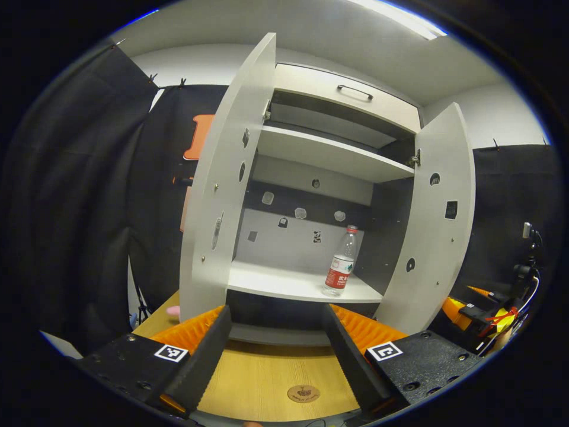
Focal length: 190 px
Prompt: camera to the surface at column 246, row 278 longer than camera to the surface at column 365, row 253?
A: Yes B: No
Response: B

Prompt: Tell me the distance from the viewpoint to the surface at column 370, row 128.
A: 0.57 m B: 0.22 m C: 0.35 m
Response: A

Prompt: closest to cam between the surface at column 245, row 259 and the surface at column 415, row 302?
A: the surface at column 245, row 259 B: the surface at column 415, row 302
Response: B

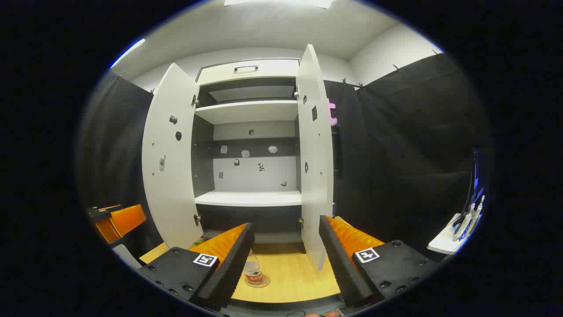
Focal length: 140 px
Prompt: camera to the surface at column 308, row 91 longer than camera to the surface at column 372, row 144?
A: No B: Yes
Response: A

Prompt: Tell me the distance from the viewpoint to the surface at column 366, row 166.
A: 2.78 m B: 1.71 m C: 1.06 m D: 0.65 m
Response: C

Prompt: closest to cam between the surface at column 324, row 110 and the surface at column 371, row 192?
A: the surface at column 324, row 110 B: the surface at column 371, row 192
Response: A

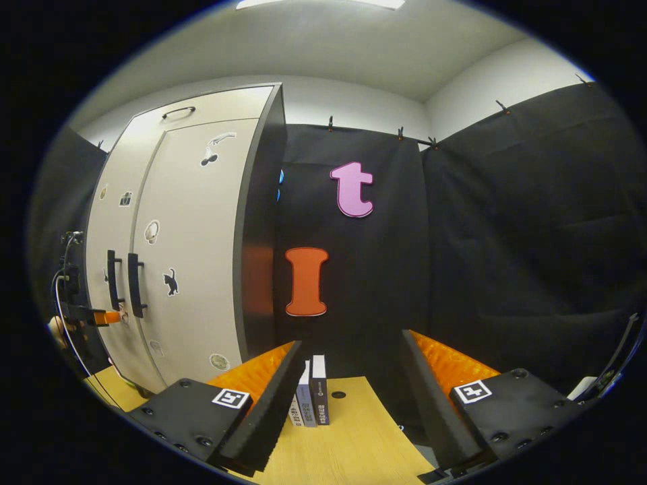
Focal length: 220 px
Prompt: camera to the surface at column 228, row 226 longer than camera to the surface at column 493, row 234?
A: Yes B: No
Response: B

Prompt: Tell me the distance from the viewpoint to the surface at column 280, row 98.
A: 1.66 m B: 0.47 m C: 0.88 m D: 3.13 m
Response: B

Prompt: closest to cam between the surface at column 193, row 326 and the surface at column 274, row 168?
A: the surface at column 274, row 168 B: the surface at column 193, row 326
Response: B

